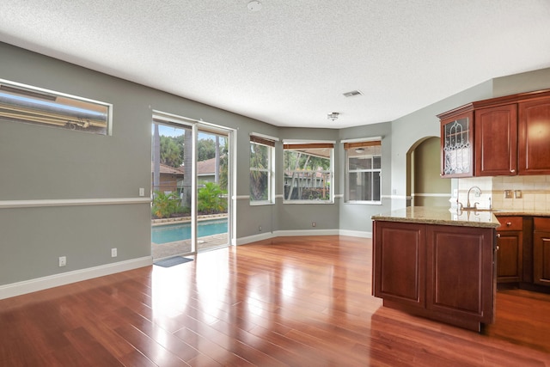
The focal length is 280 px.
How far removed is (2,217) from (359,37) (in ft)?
13.4

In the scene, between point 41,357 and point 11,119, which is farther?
point 11,119

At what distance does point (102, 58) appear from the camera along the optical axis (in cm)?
325

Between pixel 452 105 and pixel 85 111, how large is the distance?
533cm

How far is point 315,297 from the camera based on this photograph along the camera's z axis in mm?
2975

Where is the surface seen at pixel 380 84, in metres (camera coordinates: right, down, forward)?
(1.51, -1.42, 4.02)

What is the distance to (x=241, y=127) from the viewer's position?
5.77m

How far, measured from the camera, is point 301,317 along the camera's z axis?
252cm

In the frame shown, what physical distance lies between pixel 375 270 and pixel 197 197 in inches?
127

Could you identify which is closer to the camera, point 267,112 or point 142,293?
point 142,293

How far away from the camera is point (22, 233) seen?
303 centimetres

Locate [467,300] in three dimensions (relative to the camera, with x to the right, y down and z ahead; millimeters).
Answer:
(1566, 949, 2275)

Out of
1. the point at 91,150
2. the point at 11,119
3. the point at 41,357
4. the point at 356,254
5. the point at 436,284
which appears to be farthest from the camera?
the point at 356,254

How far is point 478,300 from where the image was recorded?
2.23 m

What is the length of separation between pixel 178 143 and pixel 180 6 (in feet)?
8.71

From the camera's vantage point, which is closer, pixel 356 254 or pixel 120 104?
pixel 120 104

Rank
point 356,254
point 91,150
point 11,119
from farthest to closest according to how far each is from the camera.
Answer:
point 356,254 > point 91,150 > point 11,119

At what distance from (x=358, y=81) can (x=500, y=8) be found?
5.72 ft

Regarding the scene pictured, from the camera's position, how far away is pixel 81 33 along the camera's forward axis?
8.95ft

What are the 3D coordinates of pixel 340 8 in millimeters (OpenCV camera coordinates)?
(541, -1444, 2309)

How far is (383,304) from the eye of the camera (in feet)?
9.09

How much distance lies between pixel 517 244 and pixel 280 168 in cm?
450

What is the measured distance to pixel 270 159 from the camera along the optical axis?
664 centimetres
